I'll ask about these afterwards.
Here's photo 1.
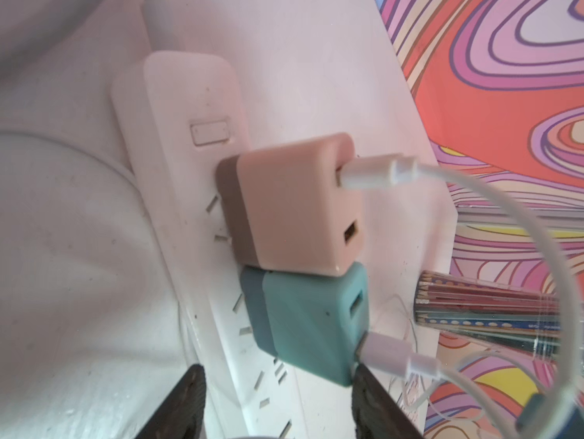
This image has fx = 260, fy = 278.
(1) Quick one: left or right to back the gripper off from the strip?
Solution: Right.
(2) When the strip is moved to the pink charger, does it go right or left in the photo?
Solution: Right.
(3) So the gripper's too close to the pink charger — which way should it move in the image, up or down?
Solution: Down.
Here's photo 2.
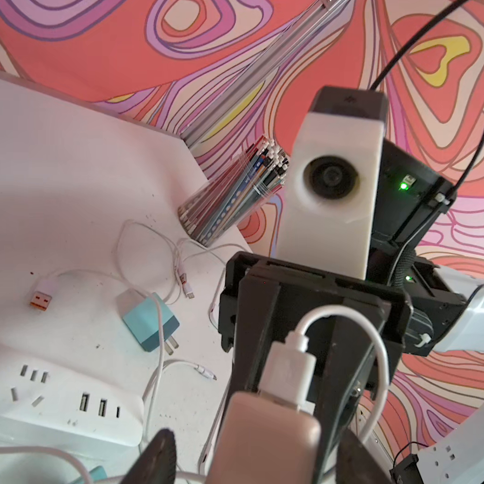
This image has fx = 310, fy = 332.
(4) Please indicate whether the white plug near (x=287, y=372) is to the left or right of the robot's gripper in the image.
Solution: Right.
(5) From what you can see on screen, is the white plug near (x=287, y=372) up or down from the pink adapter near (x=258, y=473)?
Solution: Up.
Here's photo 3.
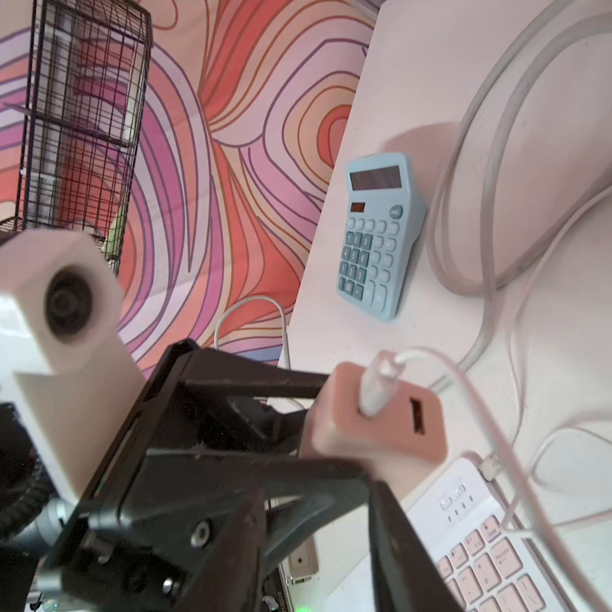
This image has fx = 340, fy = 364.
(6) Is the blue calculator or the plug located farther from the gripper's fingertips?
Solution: The blue calculator.
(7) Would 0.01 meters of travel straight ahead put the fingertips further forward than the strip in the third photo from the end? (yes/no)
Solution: No.
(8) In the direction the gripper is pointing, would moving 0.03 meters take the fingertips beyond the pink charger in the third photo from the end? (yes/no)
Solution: Yes.
